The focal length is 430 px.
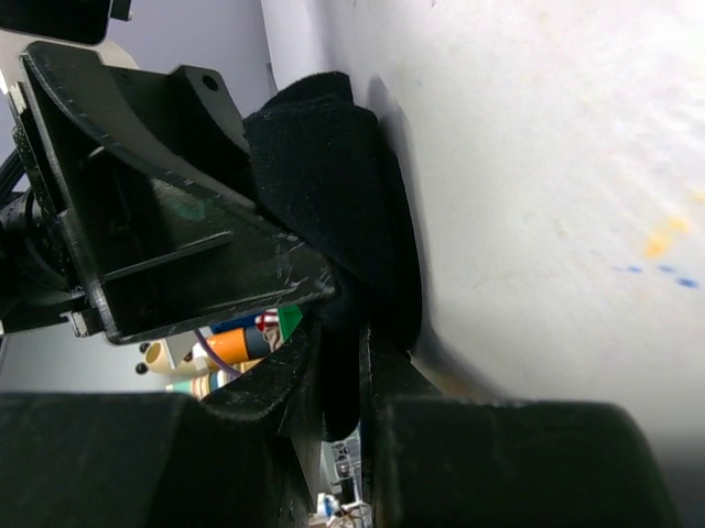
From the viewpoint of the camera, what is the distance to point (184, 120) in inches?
7.04

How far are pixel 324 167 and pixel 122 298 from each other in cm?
8.1

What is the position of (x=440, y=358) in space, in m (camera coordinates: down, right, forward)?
(0.025, 0.020, 0.113)

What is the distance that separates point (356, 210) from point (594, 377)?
0.242ft

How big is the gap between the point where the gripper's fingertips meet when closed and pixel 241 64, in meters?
0.57

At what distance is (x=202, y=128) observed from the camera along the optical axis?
17.5cm

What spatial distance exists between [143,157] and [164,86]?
0.230 ft

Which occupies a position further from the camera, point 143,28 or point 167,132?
point 143,28

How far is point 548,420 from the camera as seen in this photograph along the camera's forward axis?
0.105 ft

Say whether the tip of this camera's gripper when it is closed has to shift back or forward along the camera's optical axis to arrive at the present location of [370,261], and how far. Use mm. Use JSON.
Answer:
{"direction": "back", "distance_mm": 35}

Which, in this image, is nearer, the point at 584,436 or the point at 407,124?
the point at 584,436

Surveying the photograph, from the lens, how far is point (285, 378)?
0.276ft

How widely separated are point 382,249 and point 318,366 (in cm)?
3.9

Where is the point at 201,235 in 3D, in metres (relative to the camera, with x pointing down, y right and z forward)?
(-0.008, -0.049, 0.133)

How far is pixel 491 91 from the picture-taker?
60 mm

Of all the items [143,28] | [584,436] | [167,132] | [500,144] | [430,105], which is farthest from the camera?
[143,28]

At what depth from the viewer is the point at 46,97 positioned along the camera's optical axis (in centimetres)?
13.3

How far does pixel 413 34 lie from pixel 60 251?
0.482 feet

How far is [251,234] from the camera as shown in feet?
0.41

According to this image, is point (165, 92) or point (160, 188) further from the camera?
point (165, 92)

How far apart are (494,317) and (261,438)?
4.3 centimetres

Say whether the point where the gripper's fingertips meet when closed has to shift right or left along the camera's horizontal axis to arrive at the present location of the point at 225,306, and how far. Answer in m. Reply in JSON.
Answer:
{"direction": "left", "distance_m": 0.037}

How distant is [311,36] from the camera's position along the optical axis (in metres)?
0.20

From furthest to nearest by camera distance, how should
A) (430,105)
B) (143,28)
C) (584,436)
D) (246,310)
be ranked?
(143,28), (246,310), (430,105), (584,436)

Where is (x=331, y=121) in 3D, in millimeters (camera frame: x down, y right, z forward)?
(-36, -8, 112)

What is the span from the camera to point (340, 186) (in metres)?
0.11

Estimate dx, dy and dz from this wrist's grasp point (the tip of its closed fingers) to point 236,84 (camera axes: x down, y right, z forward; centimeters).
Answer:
(-27.6, -17.6, 47.4)
